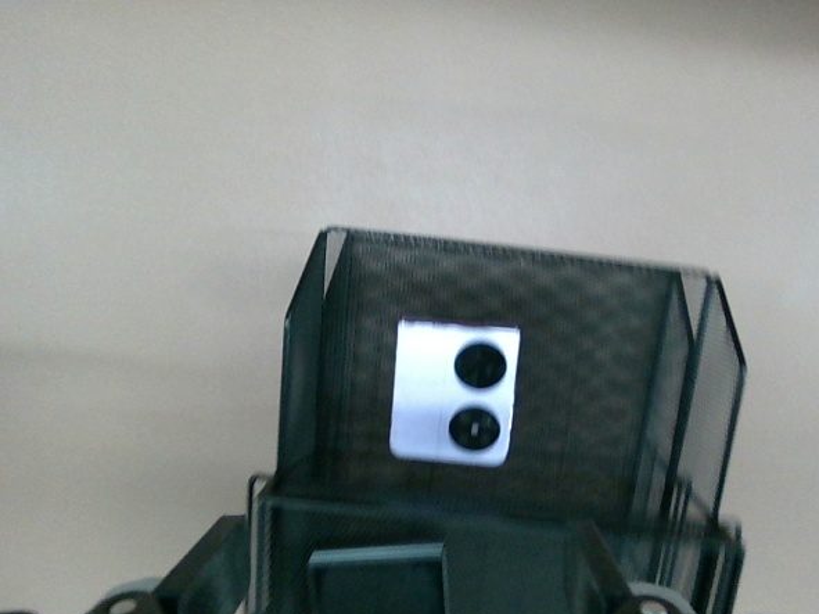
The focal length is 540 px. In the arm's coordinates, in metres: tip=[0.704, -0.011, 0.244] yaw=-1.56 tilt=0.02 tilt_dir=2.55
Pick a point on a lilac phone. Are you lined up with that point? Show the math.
Lilac phone: pixel (456, 394)
Going straight down, the gripper lands at: (429, 397)
Gap right in the image ~ 0.017 m
Gap up in the image ~ 0.002 m
Image right, in the arm's axes = (cos(yaw), sin(yaw)) = (cos(-1.56), sin(-1.56)) = (0.011, -1.000)
Image up, in the arm's axes = (-sin(yaw), cos(yaw)) = (1.000, 0.011)
Move = gap right * image right + gap up * image up = 0.017 * (0.011, -1.000) + 0.002 * (1.000, 0.011) = (0.002, -0.017) m
Target = tip + move = (0.704, -0.011) + (0.002, -0.017) = (0.706, -0.028) m
Distance to move = sqrt(0.002**2 + (-0.017)**2) = 0.017 m
Lined up (within 0.02 m)? 0.017 < 0.02, so yes
